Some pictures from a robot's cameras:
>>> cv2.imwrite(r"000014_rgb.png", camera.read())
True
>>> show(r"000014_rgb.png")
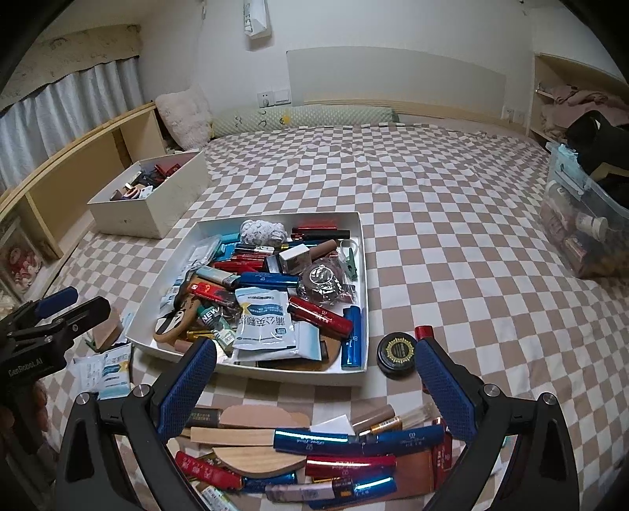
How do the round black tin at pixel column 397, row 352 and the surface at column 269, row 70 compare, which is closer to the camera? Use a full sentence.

In this photo, of the round black tin at pixel column 397, row 352 and the surface at column 269, row 70, the one closer to the camera is the round black tin at pixel column 397, row 352.

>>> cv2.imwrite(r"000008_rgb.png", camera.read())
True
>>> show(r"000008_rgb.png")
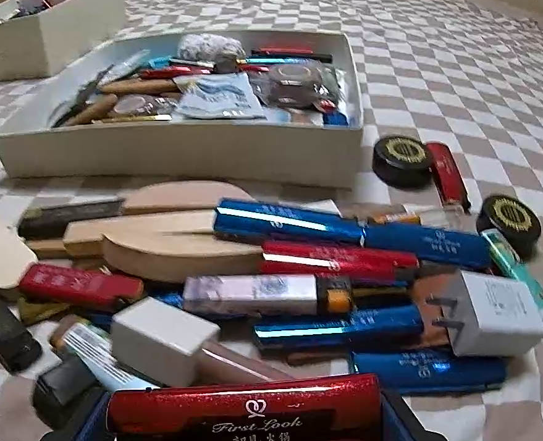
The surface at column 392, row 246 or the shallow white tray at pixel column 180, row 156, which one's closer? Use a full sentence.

Of the shallow white tray at pixel column 180, row 156 and the surface at column 392, row 246, nearest the camera position is the surface at column 392, row 246.

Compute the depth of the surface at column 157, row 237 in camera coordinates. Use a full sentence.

In this image, the depth of the surface at column 157, row 237 is roughly 20.0 centimetres.

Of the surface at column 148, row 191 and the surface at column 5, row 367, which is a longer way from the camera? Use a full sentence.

As for the surface at column 148, row 191 and the surface at column 5, row 367, the farther away is the surface at column 148, row 191.

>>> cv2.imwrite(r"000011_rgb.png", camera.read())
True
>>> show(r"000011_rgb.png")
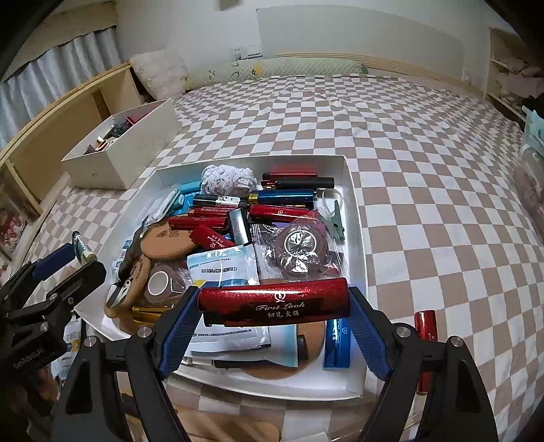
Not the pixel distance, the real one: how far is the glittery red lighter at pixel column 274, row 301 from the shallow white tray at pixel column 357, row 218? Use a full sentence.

The Euclidean distance from the glittery red lighter at pixel column 274, row 301 to the shallow white tray at pixel column 357, row 218 measures 12.9 centimetres.

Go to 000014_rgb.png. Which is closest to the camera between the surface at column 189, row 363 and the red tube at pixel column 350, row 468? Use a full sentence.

Of the red tube at pixel column 350, row 468 and the surface at column 189, row 363, the one nearer the lens is the surface at column 189, row 363.

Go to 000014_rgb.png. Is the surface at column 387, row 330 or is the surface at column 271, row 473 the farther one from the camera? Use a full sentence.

Depth comparison of the surface at column 387, row 330 and the surface at column 271, row 473: the farther is the surface at column 387, row 330.

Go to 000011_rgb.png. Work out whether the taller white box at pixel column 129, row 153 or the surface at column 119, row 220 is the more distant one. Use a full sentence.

Of the taller white box at pixel column 129, row 153 and the surface at column 119, row 220, the camera is farther from the taller white box at pixel column 129, row 153.

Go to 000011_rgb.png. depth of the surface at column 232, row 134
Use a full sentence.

From where the picture was taken, the surface at column 232, row 134 is about 44.0 centimetres away.

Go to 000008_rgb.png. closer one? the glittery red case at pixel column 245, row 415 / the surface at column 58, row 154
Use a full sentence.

Looking at the glittery red case at pixel column 245, row 415 and the surface at column 58, row 154, the camera sits closer to the glittery red case at pixel column 245, row 415.

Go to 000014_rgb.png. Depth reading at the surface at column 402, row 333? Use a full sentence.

The camera depth at the surface at column 402, row 333 is 26.0 centimetres.

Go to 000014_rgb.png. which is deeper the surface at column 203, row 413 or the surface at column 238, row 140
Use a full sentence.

Of the pair the surface at column 203, row 413 and the surface at column 238, row 140, the one farther out is the surface at column 238, row 140.

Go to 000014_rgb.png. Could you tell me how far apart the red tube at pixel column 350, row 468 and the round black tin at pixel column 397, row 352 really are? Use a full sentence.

The red tube at pixel column 350, row 468 and the round black tin at pixel column 397, row 352 are 13.3 centimetres apart.

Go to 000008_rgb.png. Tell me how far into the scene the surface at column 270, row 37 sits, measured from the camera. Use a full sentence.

The camera sees the surface at column 270, row 37 at a depth of 45.0 centimetres.

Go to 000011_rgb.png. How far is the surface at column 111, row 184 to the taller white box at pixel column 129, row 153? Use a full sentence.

The distance separating the surface at column 111, row 184 and the taller white box at pixel column 129, row 153 is roughly 9.0 centimetres.

